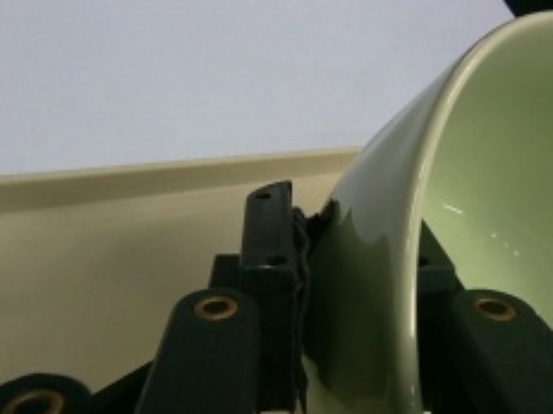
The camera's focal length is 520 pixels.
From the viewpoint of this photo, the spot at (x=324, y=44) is 12.7 in away.
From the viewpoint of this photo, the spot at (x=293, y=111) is 10.8 in away.
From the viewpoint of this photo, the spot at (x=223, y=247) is 8.0 in away.
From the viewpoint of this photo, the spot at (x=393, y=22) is 15.3 in away.
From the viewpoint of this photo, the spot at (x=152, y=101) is 8.9 in away.
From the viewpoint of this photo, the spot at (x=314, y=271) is 3.9 in away.
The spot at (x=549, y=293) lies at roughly 7.1 in from the camera.
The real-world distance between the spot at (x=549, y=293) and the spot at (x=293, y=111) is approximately 5.9 in.
